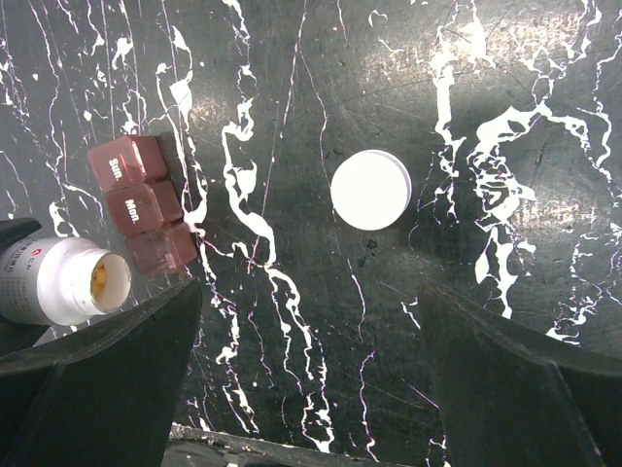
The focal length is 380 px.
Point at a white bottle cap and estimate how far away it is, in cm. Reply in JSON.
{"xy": [372, 185], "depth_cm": 18.7}
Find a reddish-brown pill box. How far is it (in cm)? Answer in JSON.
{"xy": [128, 161], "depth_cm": 22.3}
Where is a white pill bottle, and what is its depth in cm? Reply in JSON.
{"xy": [56, 281], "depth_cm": 19.6}
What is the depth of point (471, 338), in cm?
9.8
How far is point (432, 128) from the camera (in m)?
0.180
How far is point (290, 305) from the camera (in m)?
0.243
